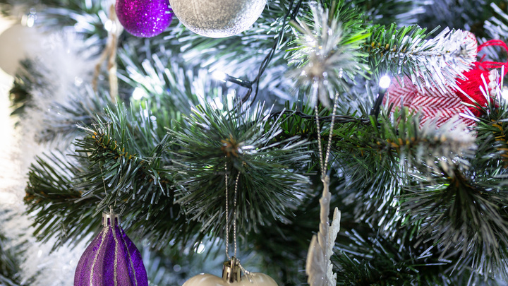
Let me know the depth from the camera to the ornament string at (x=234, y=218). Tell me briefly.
14 inches or so.
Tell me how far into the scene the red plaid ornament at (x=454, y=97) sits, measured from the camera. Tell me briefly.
The red plaid ornament at (x=454, y=97) sits about 15 inches away.
